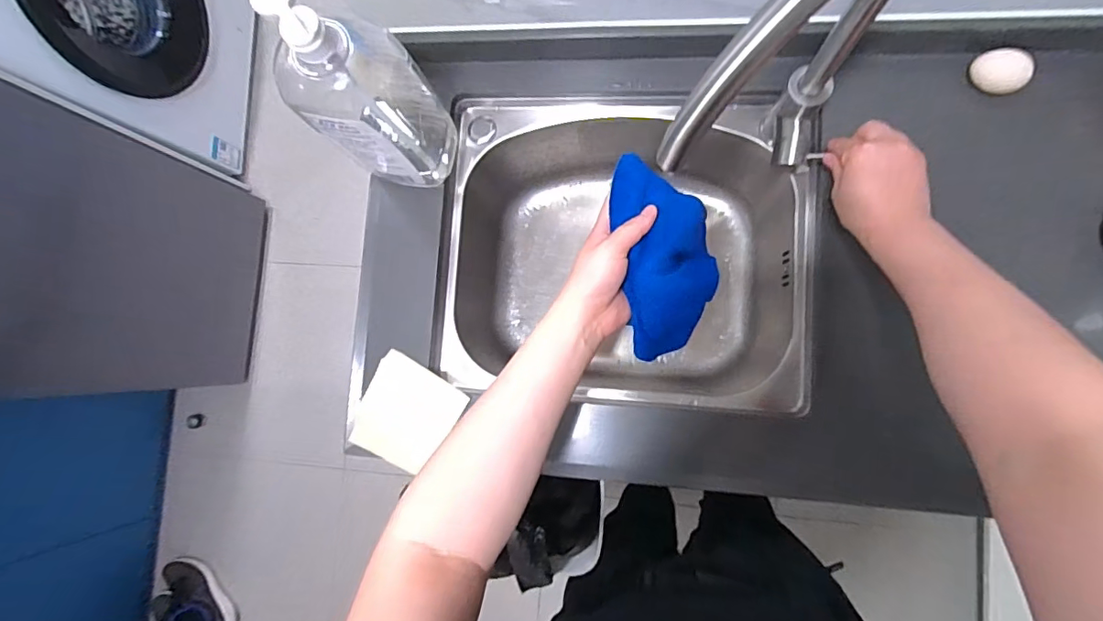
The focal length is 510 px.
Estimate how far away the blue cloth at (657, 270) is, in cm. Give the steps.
Edges: (632, 152), (670, 353)
Actual size: about 19.2 cm
Size in the image = sqrt((670 - 632)^2 + (353 - 152)^2) = 205 px
Depth = focal length * actual size / size in the image = 510 * 19.2 / 205 = 47.8 cm
